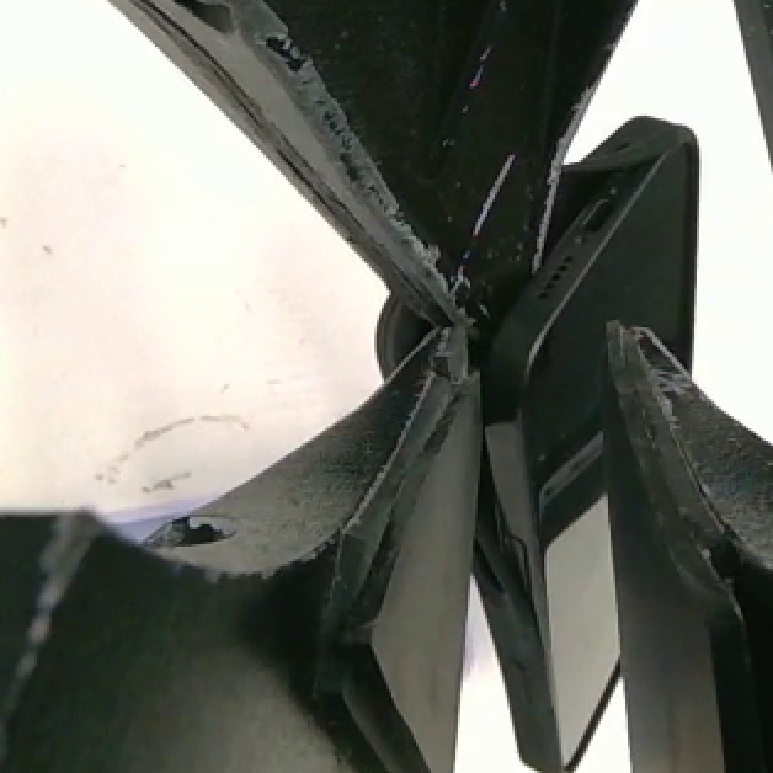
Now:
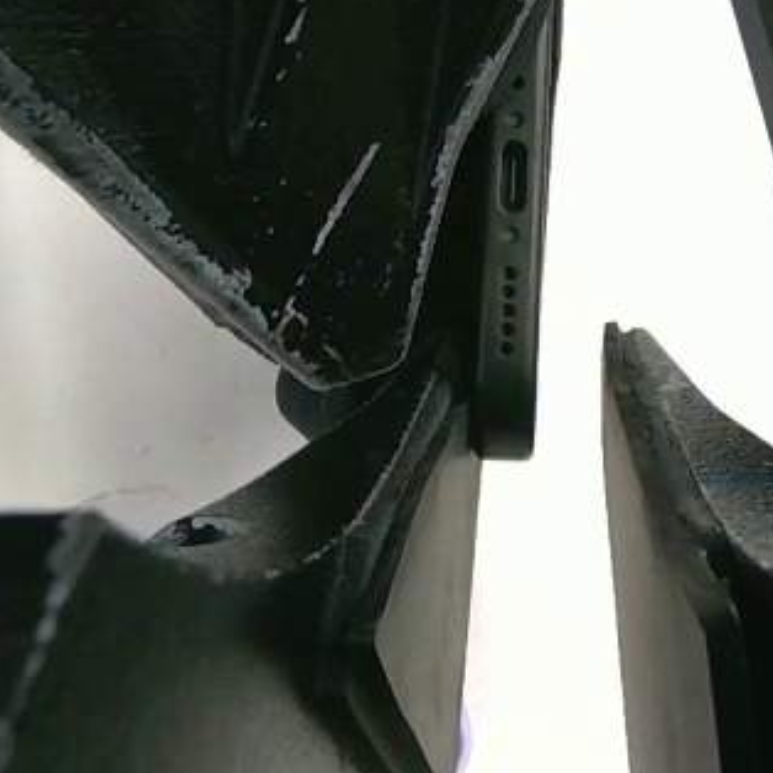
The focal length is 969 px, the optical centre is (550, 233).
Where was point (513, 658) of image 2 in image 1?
hidden
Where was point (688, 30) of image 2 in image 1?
[707, 77]
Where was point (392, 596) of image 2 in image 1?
on the gripper
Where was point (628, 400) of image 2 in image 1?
on the gripper
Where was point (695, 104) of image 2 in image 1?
[710, 139]
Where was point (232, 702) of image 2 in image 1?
on the gripper
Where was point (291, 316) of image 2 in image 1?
moved
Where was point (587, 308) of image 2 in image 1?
hidden
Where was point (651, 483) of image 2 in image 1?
on the gripper
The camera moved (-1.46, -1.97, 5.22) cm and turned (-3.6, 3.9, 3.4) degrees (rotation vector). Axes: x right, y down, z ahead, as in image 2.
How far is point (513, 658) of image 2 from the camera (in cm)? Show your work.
Same point in image 1: hidden, so can't triangulate
Estimated depth ≈ 27.5 cm
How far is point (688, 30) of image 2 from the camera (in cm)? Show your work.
Same point in image 1: (707, 77)
Lens distortion: small
With the camera's turn undone = (707, 77) rotated by (3.6, -3.9, -3.4) degrees = (630, 8)
Disparity in x = 630 − 688 = -58 px
Pixels from centre = 630 − 550 = 80 px
Depth = (focal length × move right − pixels from centre × move ahead) ÷ disparity = (969 × (-1.46) − 80 × 5.22) ÷ (-58) = (-1414.74 − 417.6) ÷ (-58) = -1832.34 ÷ (-58) = 31.6 cm
